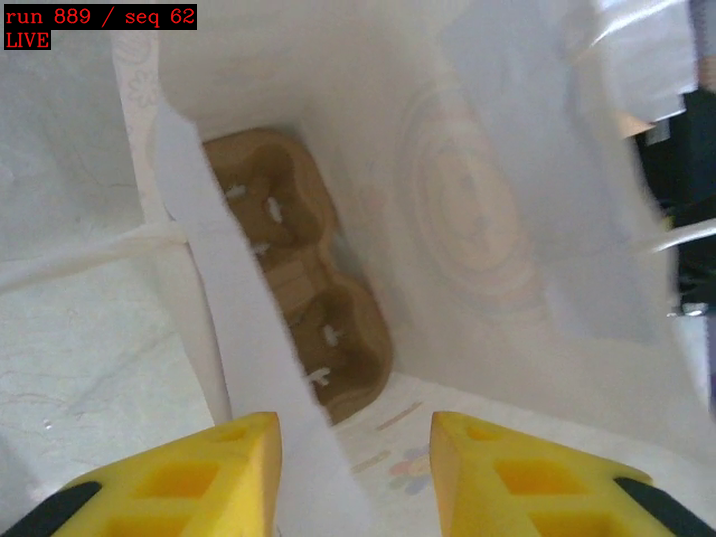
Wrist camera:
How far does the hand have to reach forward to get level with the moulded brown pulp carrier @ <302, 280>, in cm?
22.3
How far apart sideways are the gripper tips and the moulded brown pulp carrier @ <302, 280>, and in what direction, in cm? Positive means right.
-3.7
